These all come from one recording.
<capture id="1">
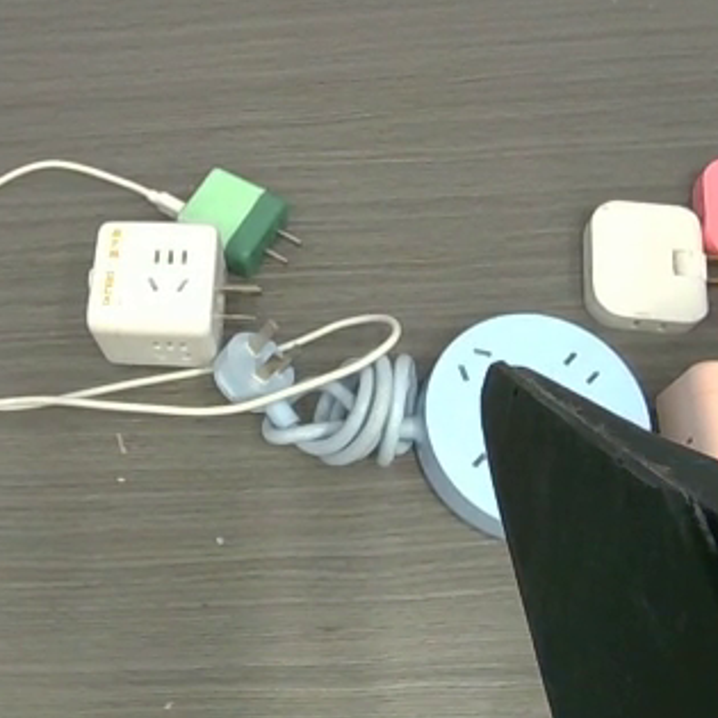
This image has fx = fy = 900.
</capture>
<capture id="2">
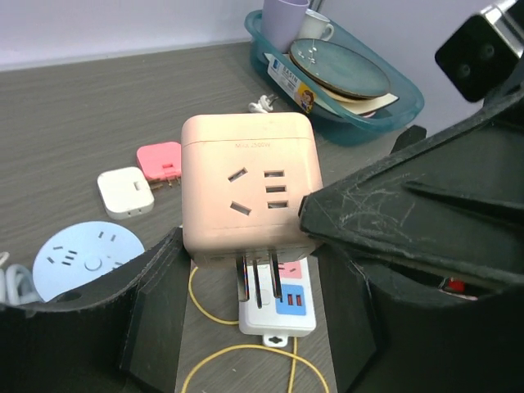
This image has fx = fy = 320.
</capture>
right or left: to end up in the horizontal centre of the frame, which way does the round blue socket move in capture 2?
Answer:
Right.
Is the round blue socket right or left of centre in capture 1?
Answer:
Right.
